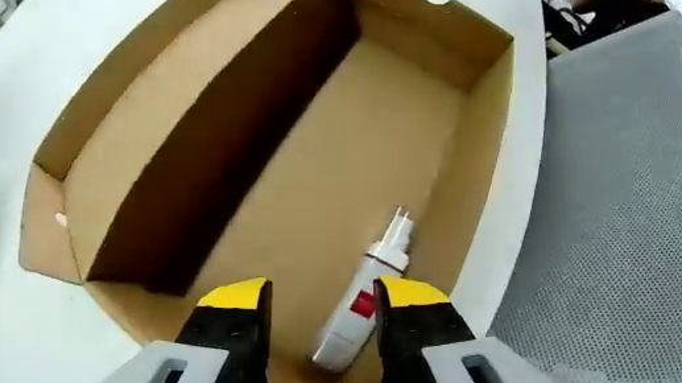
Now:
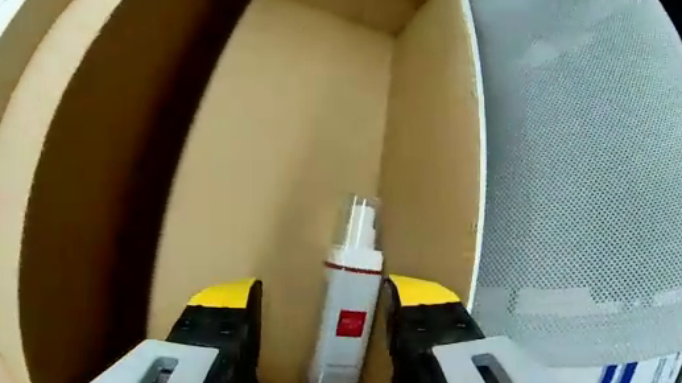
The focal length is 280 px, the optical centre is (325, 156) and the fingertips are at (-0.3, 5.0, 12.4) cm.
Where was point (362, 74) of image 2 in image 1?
[432, 120]
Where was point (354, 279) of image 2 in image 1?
[379, 270]
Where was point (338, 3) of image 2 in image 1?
[421, 57]
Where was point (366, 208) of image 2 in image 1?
[406, 219]
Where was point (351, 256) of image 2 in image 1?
[384, 252]
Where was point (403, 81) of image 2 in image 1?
[463, 131]
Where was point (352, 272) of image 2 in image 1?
[381, 264]
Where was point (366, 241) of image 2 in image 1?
[399, 244]
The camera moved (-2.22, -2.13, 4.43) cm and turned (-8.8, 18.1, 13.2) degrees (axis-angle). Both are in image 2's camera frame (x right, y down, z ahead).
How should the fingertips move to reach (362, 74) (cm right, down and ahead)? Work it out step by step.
In image 1: (432, 120)
Lens distortion: too large to triangulate
Depth ≈ 20.1 cm
Right of the camera ≈ 2.8 cm
Down from the camera ≈ -6.1 cm
From the fingertips = (right, down, depth) − fingertips = (2.8, -6.1, 20.1) − (-0.3, 5.0, 12.4) = (3.1, -11.1, 7.7) cm
Would the fingertips close on that exact spot? no
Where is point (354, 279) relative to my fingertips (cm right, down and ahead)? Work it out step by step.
In image 1: (379, 270)
Lens distortion: small
Without the rotation = (379, 270) rotated by (8.8, -18.1, -13.2) degrees = (308, 216)
Shift in y = 216 − 279 = -63 px
Pixels from centre = 216 − 156 = 60 px
Depth = (focal length × move down − pixels from centre × move ahead) ÷ shift = (280 × (-2.13) − 60 × 4.43) ÷ (-63) = (-596.4 − 265.8) ÷ (-63) = -862.2 ÷ (-63) = 13.7 cm
Right of the camera ≈ 1.5 cm
Down from the camera ≈ 6.4 cm
From the fingertips = (right, down, depth) − fingertips = (1.5, 6.4, 13.7) − (-0.3, 5.0, 12.4) = (1.8, 1.4, 1.3) cm
Would the fingertips close on that exact spot? maybe
